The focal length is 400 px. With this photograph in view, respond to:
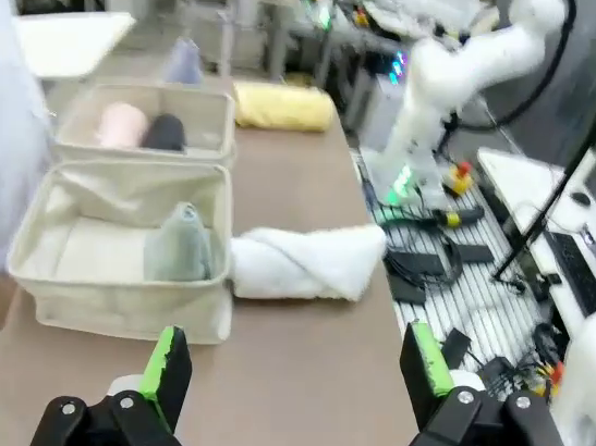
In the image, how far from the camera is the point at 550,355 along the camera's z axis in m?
0.74

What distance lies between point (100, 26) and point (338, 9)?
1.64 meters

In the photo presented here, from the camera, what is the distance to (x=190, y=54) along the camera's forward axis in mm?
753

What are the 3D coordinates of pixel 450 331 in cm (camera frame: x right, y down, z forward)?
(32.7, 23.0, 77.9)

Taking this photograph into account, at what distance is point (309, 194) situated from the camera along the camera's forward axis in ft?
2.54

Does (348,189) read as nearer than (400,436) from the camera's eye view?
No

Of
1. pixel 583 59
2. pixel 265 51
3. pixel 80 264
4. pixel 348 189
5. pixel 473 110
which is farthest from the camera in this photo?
pixel 473 110

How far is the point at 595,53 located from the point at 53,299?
3.39 metres

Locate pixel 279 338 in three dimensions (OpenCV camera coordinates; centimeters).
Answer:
(-2.6, 16.4, 54.1)

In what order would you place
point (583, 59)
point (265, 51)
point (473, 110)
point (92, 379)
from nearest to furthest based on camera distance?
point (92, 379)
point (583, 59)
point (265, 51)
point (473, 110)

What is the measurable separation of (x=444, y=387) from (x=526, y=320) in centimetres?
94.1

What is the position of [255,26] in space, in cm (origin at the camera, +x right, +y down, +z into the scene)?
(-44.3, -210.4, 385.0)

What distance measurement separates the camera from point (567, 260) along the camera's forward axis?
92.5 centimetres

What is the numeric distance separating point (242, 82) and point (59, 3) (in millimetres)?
2697

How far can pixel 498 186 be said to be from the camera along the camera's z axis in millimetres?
1118

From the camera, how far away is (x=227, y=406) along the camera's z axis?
45.4cm

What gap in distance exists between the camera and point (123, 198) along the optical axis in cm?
56.8

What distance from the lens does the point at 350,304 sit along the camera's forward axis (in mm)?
609

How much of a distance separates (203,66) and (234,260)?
2.98 m

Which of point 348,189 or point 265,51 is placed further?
point 265,51

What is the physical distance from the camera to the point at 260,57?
340.9 centimetres

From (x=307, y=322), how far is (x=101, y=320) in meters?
0.29

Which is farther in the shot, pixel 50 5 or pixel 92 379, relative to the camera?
pixel 50 5
